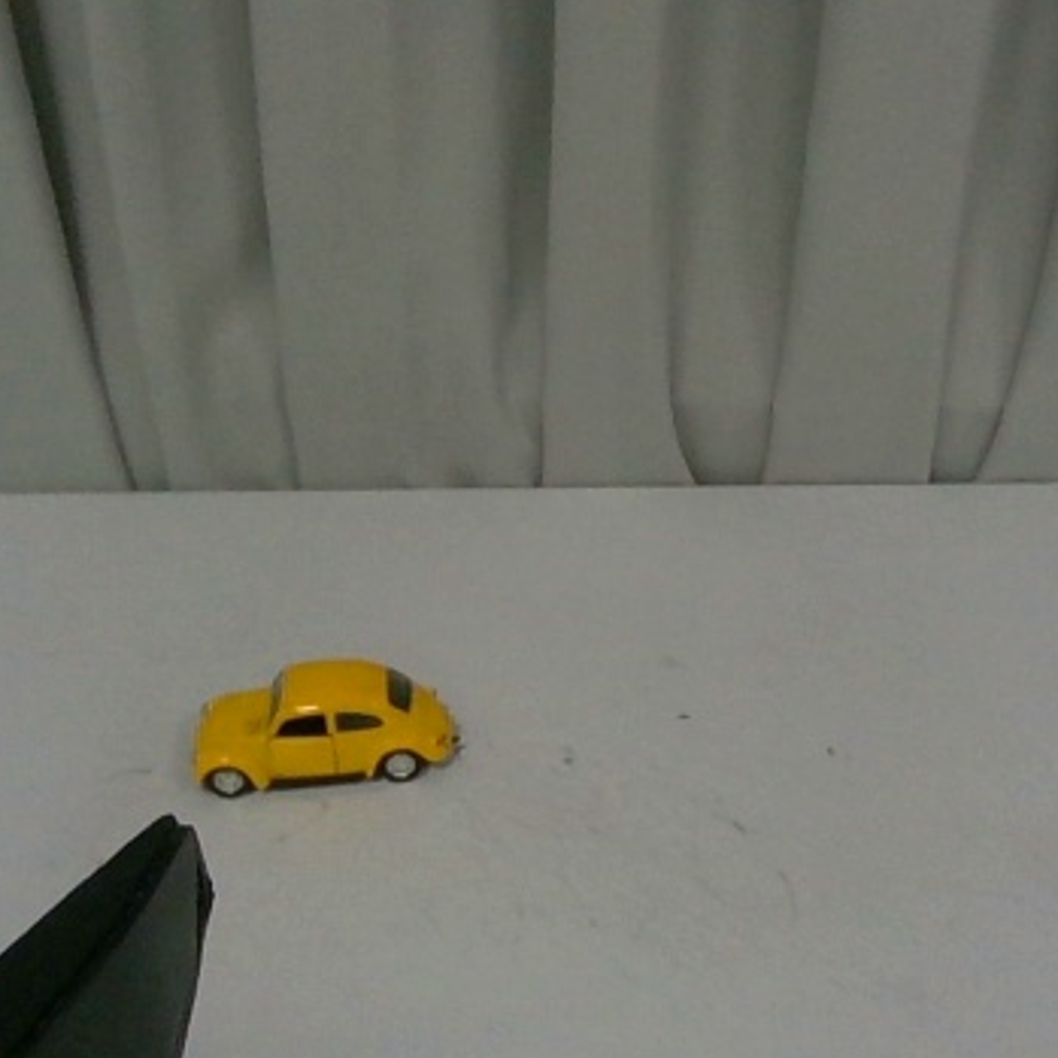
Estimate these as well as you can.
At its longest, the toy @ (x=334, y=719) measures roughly 9cm.
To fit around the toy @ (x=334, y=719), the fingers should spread 4cm.
